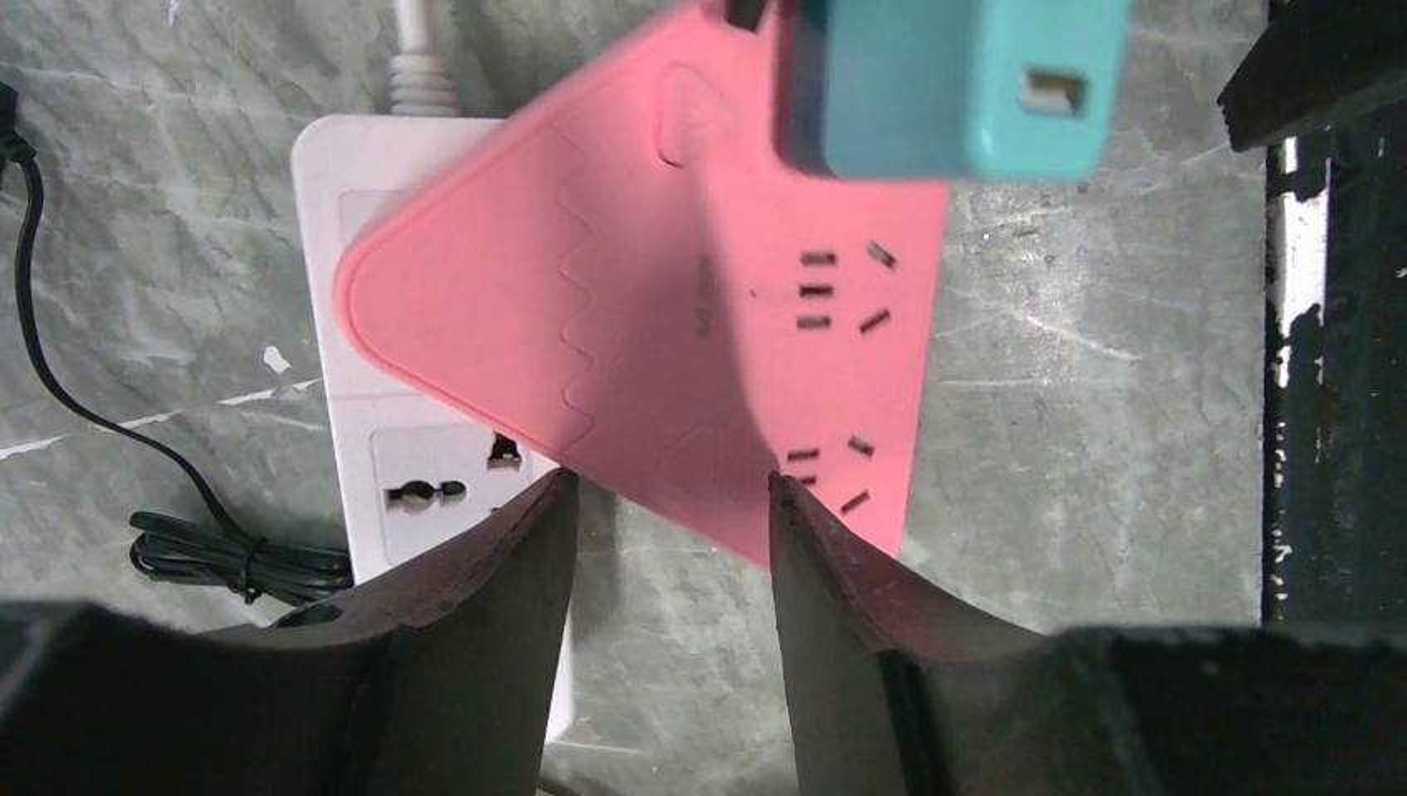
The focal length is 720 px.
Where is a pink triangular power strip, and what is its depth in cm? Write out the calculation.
Location: (652, 297)
Edges: (584, 473), (774, 114)
Size in the image = sqrt((774 - 584)**2 + (473 - 114)**2) = 406 px
True size ~ 7.6 cm
Distance = focal length * true size / size in the image = 720 * 7.6 / 406 = 13.5 cm
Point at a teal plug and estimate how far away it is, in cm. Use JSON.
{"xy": [944, 87], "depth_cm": 9.1}
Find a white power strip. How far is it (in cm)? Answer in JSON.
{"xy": [407, 446], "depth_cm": 15.6}
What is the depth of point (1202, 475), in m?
0.190
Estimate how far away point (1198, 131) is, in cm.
16.3
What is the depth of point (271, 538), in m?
0.215
